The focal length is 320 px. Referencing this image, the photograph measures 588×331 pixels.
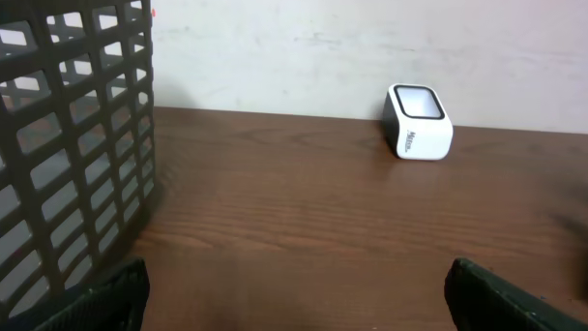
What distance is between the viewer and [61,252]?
0.638 ft

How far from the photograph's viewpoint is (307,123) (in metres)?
0.593

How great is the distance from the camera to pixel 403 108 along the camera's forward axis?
19.62 inches

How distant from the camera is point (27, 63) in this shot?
0.478 ft

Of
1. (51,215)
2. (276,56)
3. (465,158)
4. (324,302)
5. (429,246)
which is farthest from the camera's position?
(276,56)

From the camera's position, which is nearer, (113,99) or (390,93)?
(113,99)

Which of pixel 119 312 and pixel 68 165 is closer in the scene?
pixel 119 312

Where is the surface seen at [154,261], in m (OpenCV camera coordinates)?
(-0.133, 0.092, 0.298)

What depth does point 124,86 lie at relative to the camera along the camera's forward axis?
0.841 feet

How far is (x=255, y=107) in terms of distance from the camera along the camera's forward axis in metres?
0.616

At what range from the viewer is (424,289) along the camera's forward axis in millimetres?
295

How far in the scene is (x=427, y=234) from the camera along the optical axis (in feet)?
1.177

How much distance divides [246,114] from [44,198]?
0.453 metres

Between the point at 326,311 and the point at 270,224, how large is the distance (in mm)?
117

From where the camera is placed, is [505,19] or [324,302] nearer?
[324,302]

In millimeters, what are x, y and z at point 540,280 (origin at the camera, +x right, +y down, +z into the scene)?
(250, 116, 314)

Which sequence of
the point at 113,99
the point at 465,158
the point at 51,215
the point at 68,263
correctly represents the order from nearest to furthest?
the point at 51,215 → the point at 68,263 → the point at 113,99 → the point at 465,158

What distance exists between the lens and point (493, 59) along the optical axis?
0.568 metres

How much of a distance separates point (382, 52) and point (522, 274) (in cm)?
40.5

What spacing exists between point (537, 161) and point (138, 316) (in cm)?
64.1

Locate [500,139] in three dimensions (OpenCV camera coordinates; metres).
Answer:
(0.396, -0.049, 0.594)

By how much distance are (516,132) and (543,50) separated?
158mm

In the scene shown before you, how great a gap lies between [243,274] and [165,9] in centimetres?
46.1
